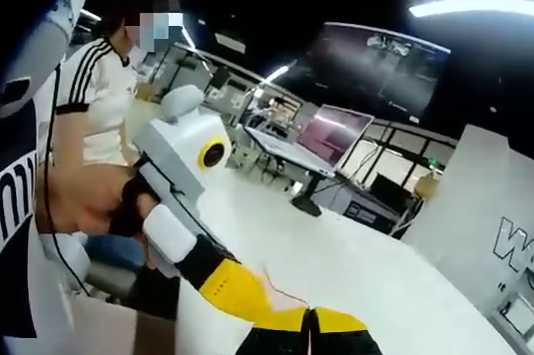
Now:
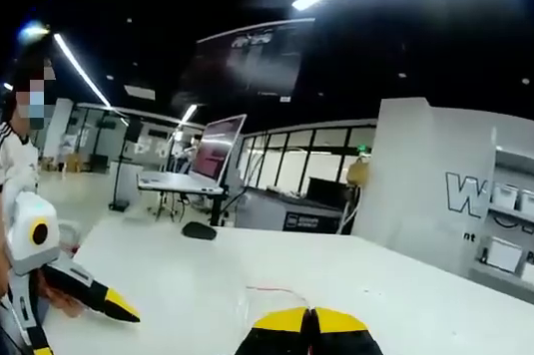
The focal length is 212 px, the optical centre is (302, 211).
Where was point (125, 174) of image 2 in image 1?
hidden
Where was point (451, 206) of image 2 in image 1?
[496, 250]
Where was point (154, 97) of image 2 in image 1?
[244, 51]
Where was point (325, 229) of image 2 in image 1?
[379, 228]
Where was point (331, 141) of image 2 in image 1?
[407, 144]
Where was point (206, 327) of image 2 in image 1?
[338, 300]
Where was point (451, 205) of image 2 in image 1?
[496, 249]
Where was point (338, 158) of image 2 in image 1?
[410, 164]
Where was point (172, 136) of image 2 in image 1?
[250, 91]
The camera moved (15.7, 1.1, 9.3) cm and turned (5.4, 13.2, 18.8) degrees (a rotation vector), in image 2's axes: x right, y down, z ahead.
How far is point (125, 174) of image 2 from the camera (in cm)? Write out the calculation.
In image 1: hidden, so can't triangulate
Depth: about 253.3 cm
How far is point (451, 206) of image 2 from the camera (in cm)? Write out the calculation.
In image 1: (496, 250)
Lens distortion: too large to triangulate
Depth: about 207.9 cm
